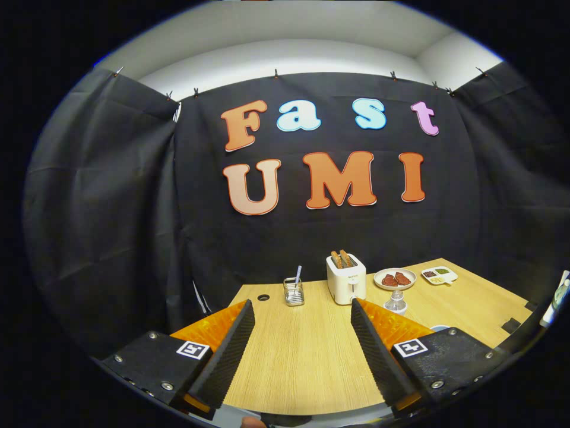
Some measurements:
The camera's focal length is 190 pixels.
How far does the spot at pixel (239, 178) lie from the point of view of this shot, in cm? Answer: Its depth is about 93.2 cm.
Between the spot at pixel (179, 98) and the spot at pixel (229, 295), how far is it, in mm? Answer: Roughly 1474 mm.
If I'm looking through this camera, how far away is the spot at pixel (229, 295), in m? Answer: That's 0.975 m.
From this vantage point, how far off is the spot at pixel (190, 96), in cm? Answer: Roughly 94.0 cm from the viewpoint.
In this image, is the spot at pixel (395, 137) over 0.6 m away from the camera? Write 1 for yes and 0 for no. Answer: 1
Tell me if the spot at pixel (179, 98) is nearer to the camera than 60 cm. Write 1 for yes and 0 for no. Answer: 0
